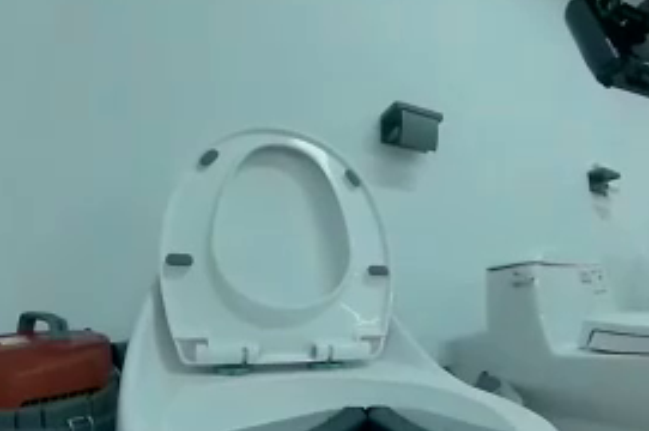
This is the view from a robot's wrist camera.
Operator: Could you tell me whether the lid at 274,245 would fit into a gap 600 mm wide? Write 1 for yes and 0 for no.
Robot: 1
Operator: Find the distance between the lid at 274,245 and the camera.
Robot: 582 mm
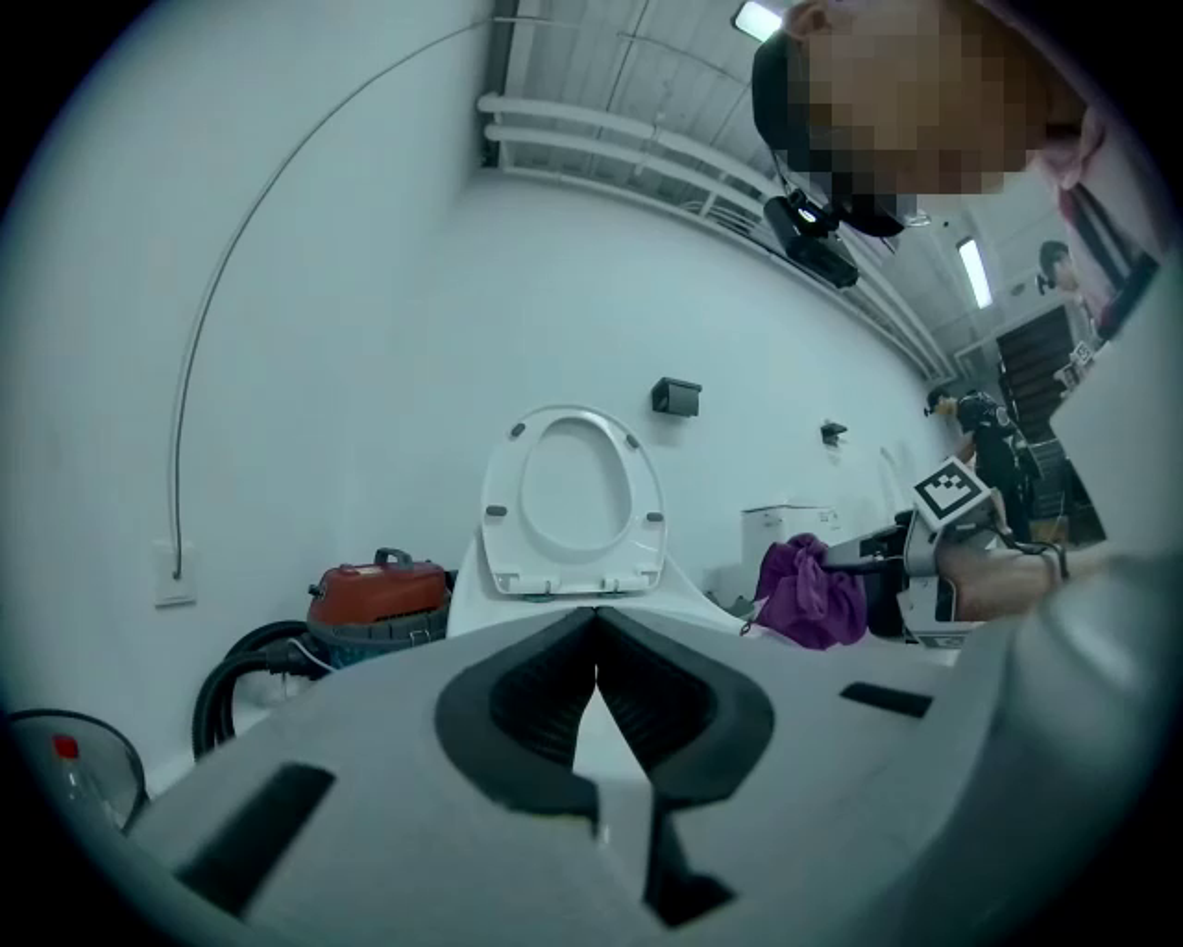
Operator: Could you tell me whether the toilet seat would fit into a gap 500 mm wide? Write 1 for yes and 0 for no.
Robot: 1
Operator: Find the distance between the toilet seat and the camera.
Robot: 566 mm
